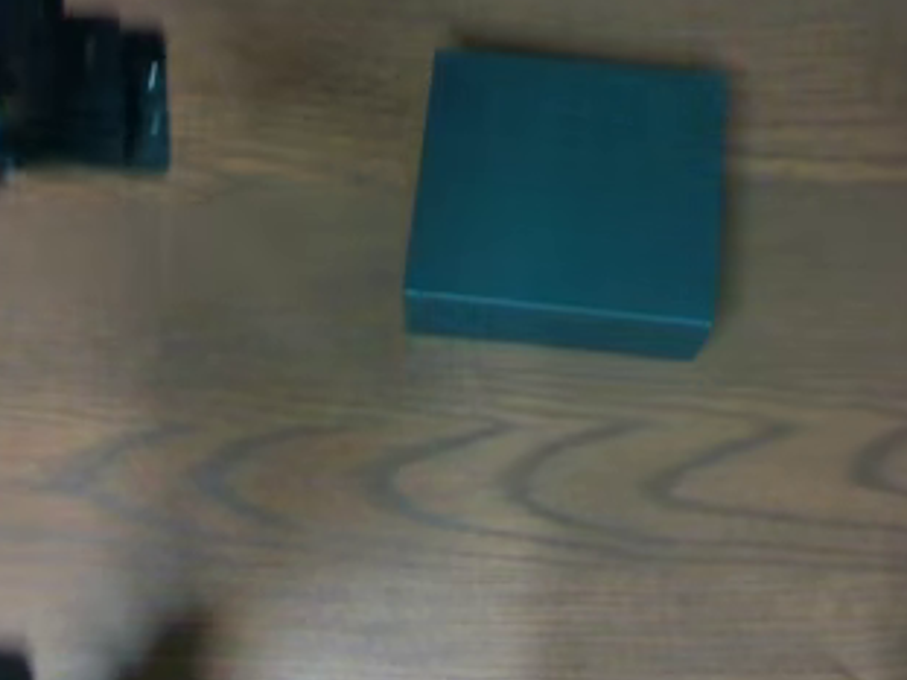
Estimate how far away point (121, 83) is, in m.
0.57
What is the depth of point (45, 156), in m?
0.56
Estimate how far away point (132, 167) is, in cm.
59.2
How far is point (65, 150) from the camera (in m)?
0.57
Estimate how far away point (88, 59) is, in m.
0.57
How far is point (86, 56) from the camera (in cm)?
57.1
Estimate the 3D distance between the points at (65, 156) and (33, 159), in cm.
1.3
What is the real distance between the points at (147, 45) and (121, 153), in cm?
6.1
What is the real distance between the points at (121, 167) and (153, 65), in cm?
5.0
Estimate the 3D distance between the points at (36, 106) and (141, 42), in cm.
9.9
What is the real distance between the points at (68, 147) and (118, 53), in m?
0.05
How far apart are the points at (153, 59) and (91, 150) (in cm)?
5.8
